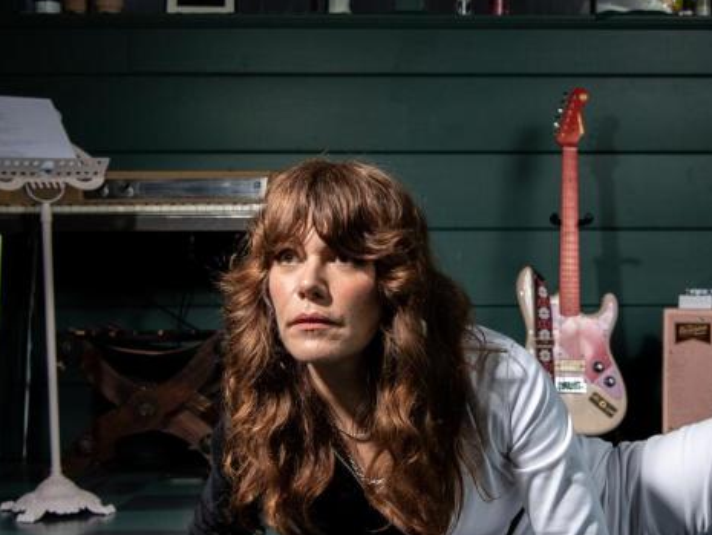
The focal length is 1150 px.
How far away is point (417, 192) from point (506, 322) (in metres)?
0.56

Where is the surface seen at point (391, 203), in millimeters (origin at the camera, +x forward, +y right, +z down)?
(1325, 41, -73)

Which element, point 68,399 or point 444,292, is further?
point 68,399

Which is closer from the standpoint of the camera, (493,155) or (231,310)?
(231,310)

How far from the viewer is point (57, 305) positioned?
162 inches

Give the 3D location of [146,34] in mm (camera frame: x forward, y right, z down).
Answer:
(4116, -717, -801)

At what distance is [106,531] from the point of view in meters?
2.87

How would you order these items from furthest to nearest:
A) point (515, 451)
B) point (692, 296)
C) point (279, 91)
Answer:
point (279, 91) → point (692, 296) → point (515, 451)

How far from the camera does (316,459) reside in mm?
1420

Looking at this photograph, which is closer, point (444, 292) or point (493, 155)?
point (444, 292)

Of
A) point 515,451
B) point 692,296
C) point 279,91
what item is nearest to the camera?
point 515,451

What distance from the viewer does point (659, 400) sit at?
392cm

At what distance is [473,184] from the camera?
4031 mm

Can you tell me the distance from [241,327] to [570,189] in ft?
8.37

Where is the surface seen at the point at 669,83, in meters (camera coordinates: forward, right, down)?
(4.00, 1.11, -0.65)

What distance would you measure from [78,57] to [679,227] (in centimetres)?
217

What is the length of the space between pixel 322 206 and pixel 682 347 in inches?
91.9

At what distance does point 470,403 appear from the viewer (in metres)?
1.35

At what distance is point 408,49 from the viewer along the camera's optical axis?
4046 mm

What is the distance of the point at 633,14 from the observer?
4.02 metres

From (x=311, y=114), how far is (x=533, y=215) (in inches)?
33.6

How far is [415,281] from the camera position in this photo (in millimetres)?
1324

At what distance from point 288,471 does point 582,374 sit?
7.72 feet
